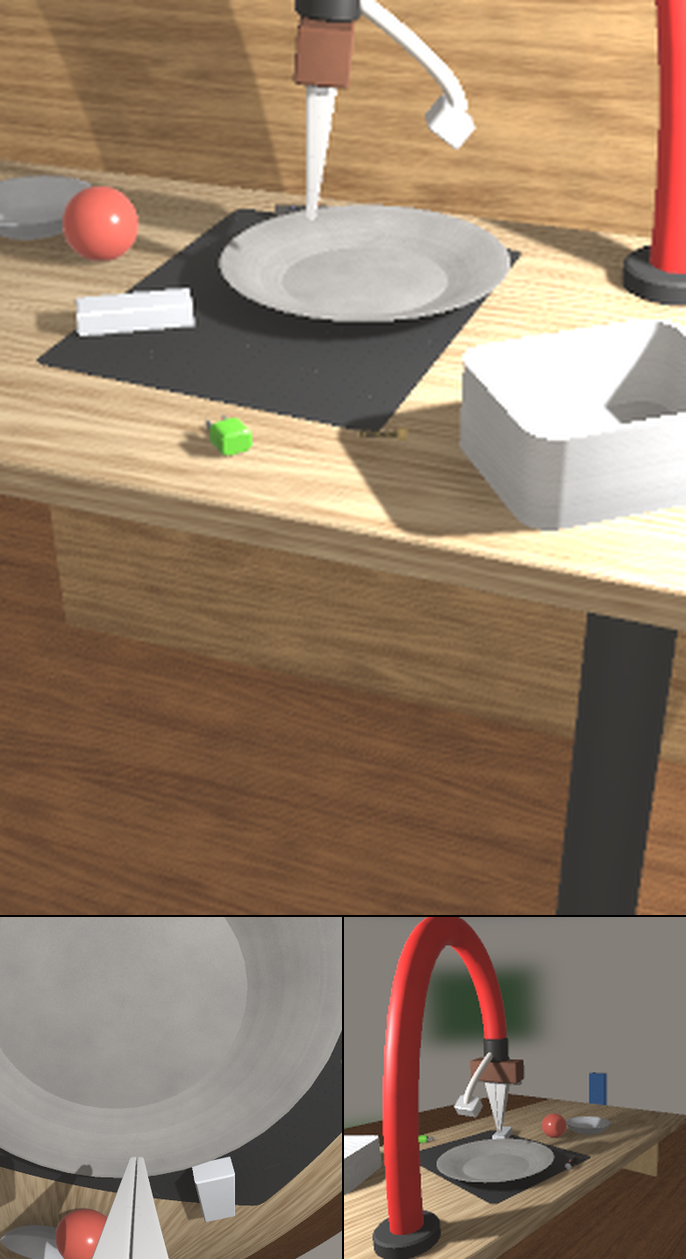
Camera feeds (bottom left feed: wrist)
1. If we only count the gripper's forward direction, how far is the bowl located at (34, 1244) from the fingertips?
2.9 inches
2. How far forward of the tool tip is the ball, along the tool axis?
1.3 inches
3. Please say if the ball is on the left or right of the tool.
left
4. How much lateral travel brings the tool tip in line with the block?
right by 2.2 inches
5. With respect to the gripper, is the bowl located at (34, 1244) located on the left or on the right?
left
